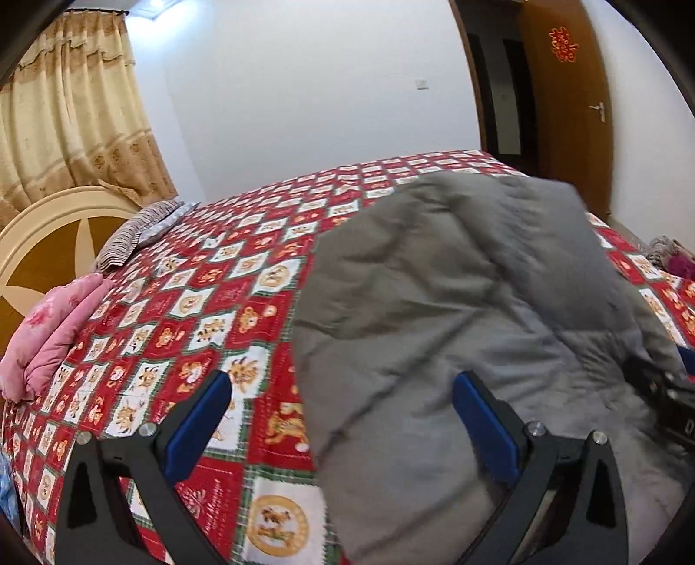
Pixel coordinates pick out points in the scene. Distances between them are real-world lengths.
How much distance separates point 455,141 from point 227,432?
227.9 centimetres

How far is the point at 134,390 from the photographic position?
290mm

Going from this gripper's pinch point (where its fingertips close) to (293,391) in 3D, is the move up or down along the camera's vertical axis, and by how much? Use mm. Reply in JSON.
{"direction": "down", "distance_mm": 59}

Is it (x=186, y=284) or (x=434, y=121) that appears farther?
(x=434, y=121)

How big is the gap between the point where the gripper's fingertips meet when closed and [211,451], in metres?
0.183

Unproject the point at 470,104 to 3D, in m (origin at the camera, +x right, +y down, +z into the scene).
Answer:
(1.035, -1.512, 1.521)

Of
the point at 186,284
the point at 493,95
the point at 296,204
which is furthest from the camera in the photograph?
the point at 493,95

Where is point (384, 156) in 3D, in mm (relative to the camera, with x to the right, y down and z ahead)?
(344, -1082, 1850)

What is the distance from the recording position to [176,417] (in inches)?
2.73

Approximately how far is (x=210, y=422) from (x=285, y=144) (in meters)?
2.165

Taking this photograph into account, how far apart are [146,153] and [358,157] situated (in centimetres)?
158.4

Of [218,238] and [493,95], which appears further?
[493,95]

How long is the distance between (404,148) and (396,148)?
0.062 m

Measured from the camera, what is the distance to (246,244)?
61.5cm

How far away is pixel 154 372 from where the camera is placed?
1.051 ft

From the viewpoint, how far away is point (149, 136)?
1.248 metres

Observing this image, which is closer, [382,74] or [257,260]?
[257,260]

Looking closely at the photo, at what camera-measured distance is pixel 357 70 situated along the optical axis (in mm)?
1451

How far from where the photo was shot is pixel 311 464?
0.602 ft

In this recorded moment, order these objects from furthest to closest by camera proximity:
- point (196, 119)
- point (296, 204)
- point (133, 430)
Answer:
1. point (196, 119)
2. point (296, 204)
3. point (133, 430)

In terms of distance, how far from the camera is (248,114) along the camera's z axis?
65.27 inches

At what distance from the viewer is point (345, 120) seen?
1.698 metres

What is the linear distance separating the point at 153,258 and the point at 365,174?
2.783ft

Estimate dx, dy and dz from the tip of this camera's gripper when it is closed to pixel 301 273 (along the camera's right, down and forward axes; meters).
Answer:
(-0.059, -0.069, 0.279)

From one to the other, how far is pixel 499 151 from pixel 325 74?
2890mm

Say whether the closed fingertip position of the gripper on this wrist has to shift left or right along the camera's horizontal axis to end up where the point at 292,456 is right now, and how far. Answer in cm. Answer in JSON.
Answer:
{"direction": "left", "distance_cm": 3.9}

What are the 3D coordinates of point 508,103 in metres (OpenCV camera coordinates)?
(2.384, -2.720, 2.456)
